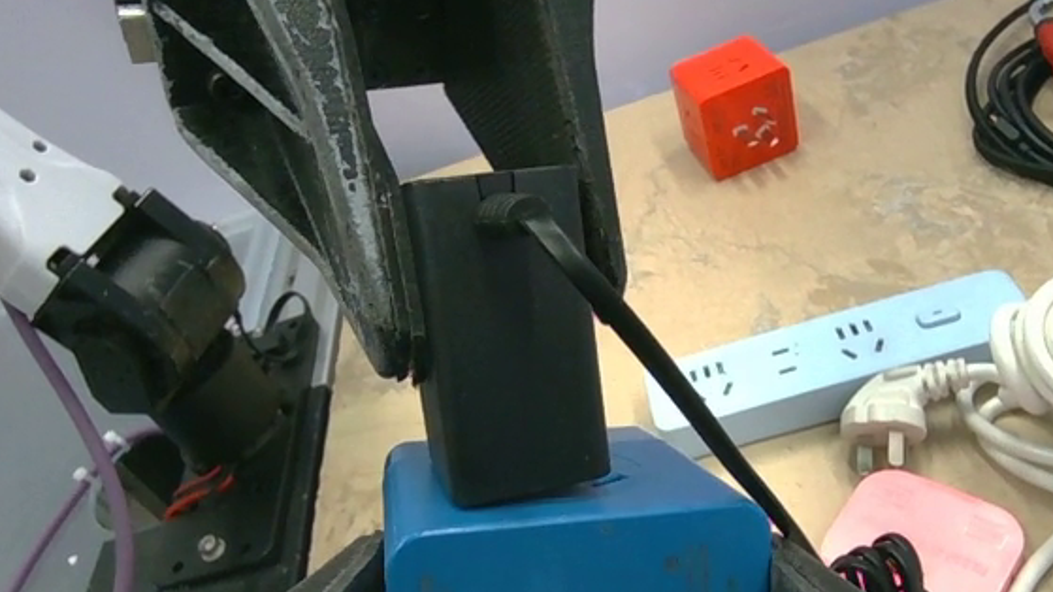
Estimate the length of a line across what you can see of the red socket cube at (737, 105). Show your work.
True size ≈ 8.0 cm
Opposite edges: (714, 48), (762, 165)
Apparent size = √((762 − 714)² + (165 − 48)²) = 126 px
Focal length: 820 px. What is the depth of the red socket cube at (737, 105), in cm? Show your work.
Distance = focal length × true size ÷ apparent size = 820 × 8.0 ÷ 126 = 52.1 cm
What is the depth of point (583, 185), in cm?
12.8
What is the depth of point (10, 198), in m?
0.355
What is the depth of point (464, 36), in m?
0.141
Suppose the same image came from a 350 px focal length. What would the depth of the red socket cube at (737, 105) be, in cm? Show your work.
Distance = focal length × true size ÷ apparent size = 350 × 8.0 ÷ 126 = 22.2 cm
